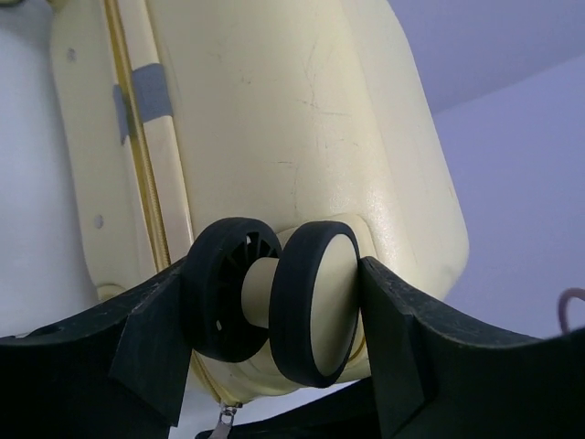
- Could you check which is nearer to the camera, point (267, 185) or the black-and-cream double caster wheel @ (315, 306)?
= black-and-cream double caster wheel @ (315, 306)
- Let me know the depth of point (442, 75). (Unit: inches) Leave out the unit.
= 30.5
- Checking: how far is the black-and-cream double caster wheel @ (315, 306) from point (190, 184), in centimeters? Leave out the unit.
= 11.0
